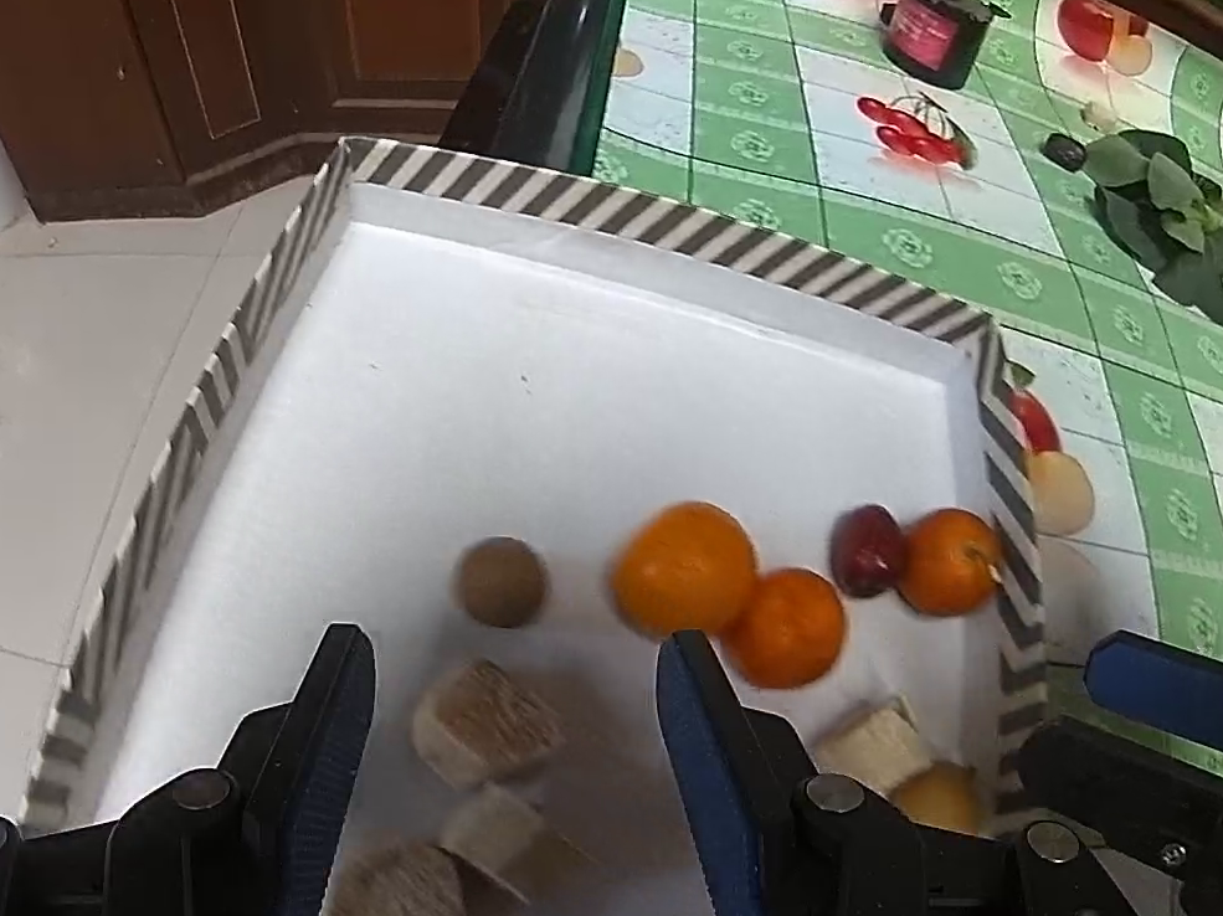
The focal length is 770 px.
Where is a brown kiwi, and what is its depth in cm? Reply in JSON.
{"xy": [500, 579], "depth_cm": 18.5}
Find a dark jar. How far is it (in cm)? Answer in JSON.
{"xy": [939, 17], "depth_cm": 32.9}
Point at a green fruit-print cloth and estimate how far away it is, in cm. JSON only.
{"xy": [1144, 303], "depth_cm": 28.0}
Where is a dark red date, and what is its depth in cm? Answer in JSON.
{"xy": [867, 547], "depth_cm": 19.1}
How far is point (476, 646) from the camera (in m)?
0.186
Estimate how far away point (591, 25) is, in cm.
35.5
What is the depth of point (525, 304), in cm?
24.0
